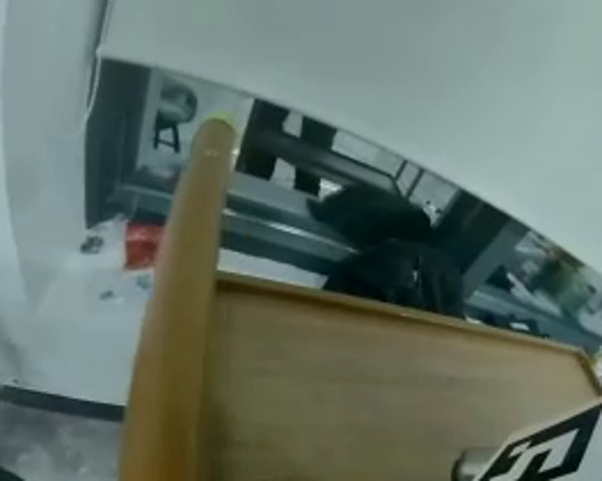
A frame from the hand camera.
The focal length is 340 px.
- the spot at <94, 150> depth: 64.6 centimetres
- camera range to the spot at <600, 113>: 55.5 centimetres
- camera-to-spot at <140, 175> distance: 91.5 centimetres
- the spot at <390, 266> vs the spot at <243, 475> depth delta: 56.6 centimetres
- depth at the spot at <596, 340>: 127.5 centimetres
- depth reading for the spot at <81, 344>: 57.8 centimetres
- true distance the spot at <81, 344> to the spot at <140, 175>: 48.8 centimetres
